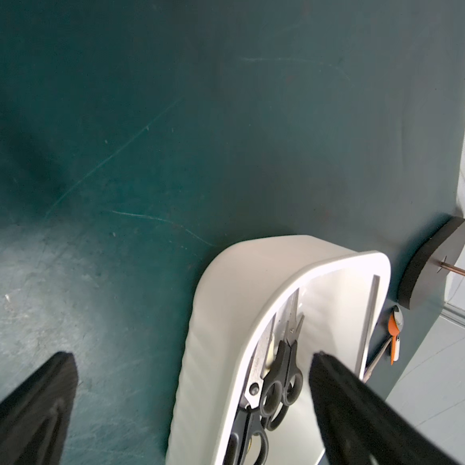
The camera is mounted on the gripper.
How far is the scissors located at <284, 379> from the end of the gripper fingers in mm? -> 192 millimetres.
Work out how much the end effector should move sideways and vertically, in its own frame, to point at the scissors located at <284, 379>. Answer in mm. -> 82 millimetres to the right and 146 millimetres down.
